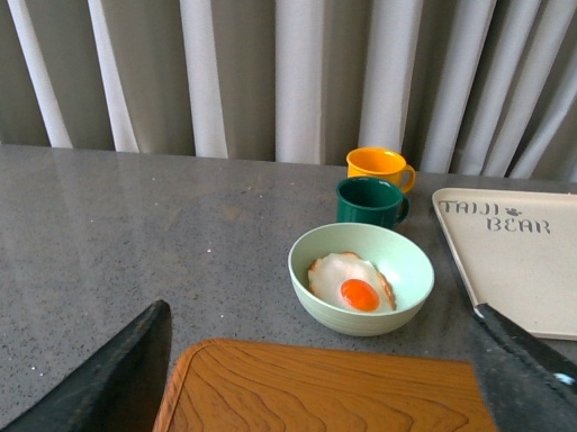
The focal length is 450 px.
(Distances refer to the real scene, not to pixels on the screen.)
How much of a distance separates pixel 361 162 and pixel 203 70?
25.4 cm

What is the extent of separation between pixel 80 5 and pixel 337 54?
375 millimetres

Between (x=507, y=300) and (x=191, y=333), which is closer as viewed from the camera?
(x=191, y=333)

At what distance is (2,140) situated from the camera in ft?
2.41

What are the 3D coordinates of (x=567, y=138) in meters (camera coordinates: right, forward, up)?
(0.412, 0.671, 0.114)

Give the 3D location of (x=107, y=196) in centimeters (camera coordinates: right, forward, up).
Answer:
(-24.6, 60.2, 2.7)

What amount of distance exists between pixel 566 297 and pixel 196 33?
0.54 meters

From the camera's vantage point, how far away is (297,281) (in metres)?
0.37

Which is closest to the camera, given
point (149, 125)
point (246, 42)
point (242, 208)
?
point (242, 208)

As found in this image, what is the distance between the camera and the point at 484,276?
0.48 m

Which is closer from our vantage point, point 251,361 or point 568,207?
point 251,361

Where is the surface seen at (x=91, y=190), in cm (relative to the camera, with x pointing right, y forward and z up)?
(-27.5, 61.7, 3.5)

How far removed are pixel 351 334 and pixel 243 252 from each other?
161 mm

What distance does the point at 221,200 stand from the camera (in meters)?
0.60

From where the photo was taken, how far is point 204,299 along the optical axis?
0.43 metres

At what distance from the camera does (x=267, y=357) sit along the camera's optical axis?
0.36 m

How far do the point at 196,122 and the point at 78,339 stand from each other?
39.2cm

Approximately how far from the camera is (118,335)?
8.3 cm

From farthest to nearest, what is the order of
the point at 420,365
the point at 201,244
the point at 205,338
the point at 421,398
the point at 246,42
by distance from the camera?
the point at 246,42, the point at 201,244, the point at 205,338, the point at 420,365, the point at 421,398

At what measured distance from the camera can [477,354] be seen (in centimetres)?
9.6

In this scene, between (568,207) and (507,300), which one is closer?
(507,300)

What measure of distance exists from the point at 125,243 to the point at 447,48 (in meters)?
0.49

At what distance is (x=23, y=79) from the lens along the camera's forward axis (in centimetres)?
69.4
